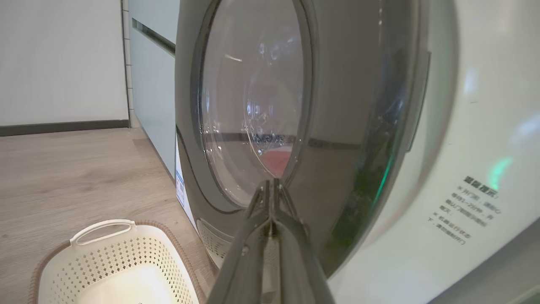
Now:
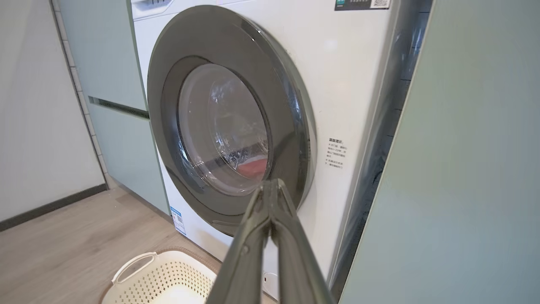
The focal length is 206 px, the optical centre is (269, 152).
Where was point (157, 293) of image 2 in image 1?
[126, 266]
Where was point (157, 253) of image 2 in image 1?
[136, 224]
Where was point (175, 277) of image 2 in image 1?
[151, 255]
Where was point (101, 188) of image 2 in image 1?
[122, 124]
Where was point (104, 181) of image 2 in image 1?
[128, 118]
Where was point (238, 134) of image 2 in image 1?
[279, 112]
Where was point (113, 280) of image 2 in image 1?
[72, 239]
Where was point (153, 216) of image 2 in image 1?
[160, 172]
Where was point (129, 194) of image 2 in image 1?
[147, 139]
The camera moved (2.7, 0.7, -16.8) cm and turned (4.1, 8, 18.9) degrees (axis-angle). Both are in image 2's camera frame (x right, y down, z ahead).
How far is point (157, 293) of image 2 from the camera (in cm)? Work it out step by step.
Match in image 1: (126, 266)
Lens distortion: small
With the camera's turn undone = (126, 266) rotated by (-4.1, -8, -18.9) degrees = (127, 352)
Disparity in y = 352 - 293 = 59 px
Pixels from centre = 352 - 152 = 200 px
Depth = (focal length * move down - pixels from centre * move ahead) / disparity = (206 * 0.7 - 200 * (-16.8)) / 59 = (144.2 - (-3360)) / 59 = 3504.2 / 59 = 59.4 cm
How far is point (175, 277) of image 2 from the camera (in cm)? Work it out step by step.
Match in image 1: (151, 255)
Lens distortion: small
With the camera's turn undone = (151, 255) rotated by (-4.1, -8, -18.9) degrees = (152, 327)
Disparity in y = 327 - 277 = 50 px
Pixels from centre = 327 - 152 = 175 px
Depth = (focal length * move down - pixels from centre * move ahead) / disparity = (206 * 0.7 - 175 * (-16.8)) / 50 = (144.2 - (-2940)) / 50 = 3084.2 / 50 = 61.7 cm
